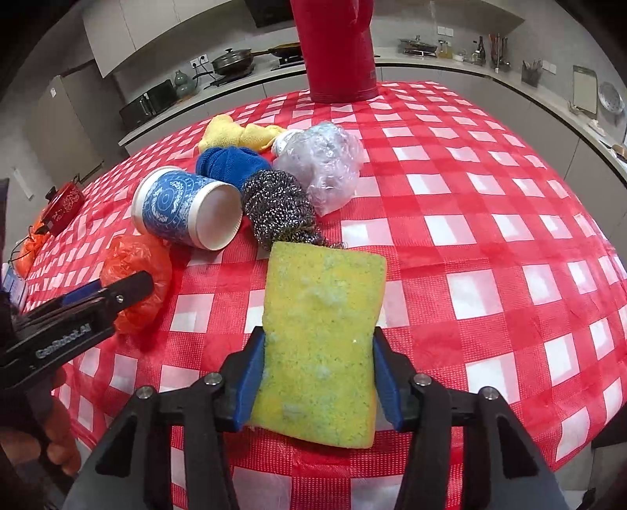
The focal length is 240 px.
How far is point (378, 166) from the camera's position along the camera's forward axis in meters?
0.210

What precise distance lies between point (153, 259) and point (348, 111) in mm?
328

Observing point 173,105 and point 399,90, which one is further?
point 173,105

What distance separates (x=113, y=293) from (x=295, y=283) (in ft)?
0.365

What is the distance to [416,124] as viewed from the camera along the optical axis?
25.7cm

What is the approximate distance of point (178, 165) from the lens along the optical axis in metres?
0.315

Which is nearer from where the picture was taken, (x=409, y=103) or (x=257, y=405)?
(x=257, y=405)

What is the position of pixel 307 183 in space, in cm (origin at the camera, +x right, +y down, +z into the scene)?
(-0.5, -6.1, 16.3)

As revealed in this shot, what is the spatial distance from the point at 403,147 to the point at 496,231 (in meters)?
0.137

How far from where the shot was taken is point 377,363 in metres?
0.094

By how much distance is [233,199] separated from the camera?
17.0 cm

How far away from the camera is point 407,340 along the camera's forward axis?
0.119 m

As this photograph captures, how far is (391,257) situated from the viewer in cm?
15.0

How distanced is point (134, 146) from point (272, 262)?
2.237m

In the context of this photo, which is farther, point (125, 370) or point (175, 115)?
point (175, 115)

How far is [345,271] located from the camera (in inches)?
4.69

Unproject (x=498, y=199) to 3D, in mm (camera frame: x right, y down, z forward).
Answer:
(165, -63, 162)
